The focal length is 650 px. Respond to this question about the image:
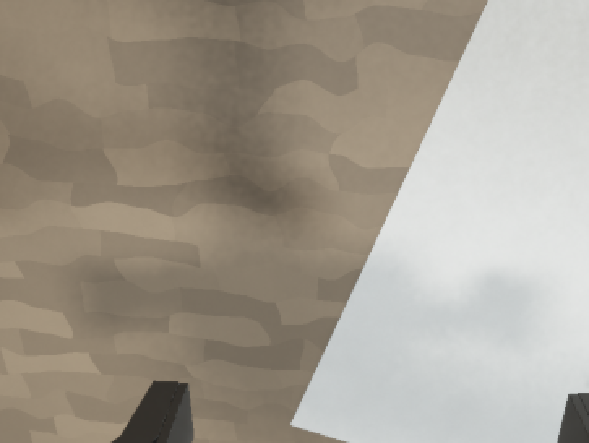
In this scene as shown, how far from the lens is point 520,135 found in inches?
8.55

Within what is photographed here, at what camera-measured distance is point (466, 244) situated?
23.6 centimetres

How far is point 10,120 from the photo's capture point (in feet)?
0.759

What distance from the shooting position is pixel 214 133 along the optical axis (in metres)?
0.227

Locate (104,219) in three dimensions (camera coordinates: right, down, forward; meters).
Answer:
(-0.070, 0.000, 0.245)

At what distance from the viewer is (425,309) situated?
250 mm

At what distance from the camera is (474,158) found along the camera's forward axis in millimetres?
222

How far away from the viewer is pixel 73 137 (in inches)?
9.13

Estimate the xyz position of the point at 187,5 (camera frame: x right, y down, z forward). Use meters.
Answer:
(-0.033, -0.066, 0.210)

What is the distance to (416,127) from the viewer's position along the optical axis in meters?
0.219

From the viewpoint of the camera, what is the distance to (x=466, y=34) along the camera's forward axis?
0.205 meters
